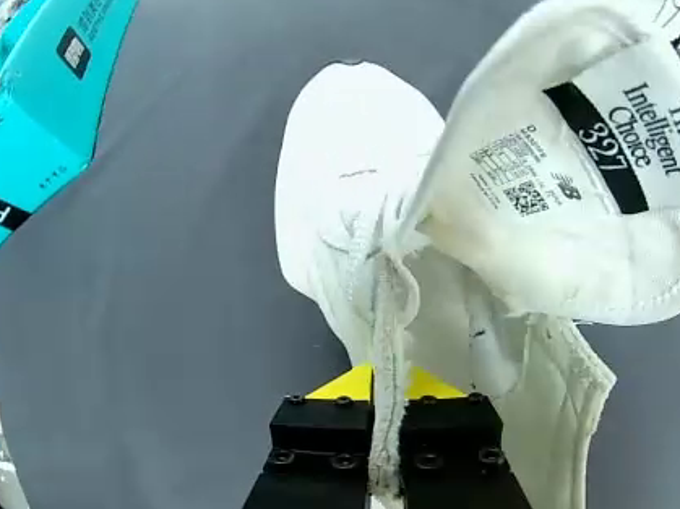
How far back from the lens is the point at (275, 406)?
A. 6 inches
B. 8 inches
B
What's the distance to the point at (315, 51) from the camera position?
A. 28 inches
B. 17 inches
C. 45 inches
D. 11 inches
D
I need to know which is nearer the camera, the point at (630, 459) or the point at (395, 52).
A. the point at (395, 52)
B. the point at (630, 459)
B
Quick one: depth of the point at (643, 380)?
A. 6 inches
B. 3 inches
A
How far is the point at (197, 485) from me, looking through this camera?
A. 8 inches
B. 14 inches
A
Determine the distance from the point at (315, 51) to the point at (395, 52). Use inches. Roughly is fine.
3 inches
